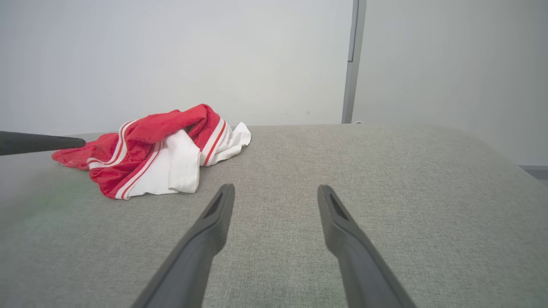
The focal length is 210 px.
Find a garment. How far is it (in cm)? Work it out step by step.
Pixel: (150, 153)
Edge pixels: (145, 116), (162, 194)
Apparent size = sqrt((162 - 145)**2 + (194 - 116)**2) = 80 px
Actual size ~ 11.0 cm
Depth = focal length * actual size / apparent size = 210 * 11.0 / 80 = 28.9 cm
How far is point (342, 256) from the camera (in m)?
0.077
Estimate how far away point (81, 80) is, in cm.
64.1
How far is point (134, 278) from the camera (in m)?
0.183
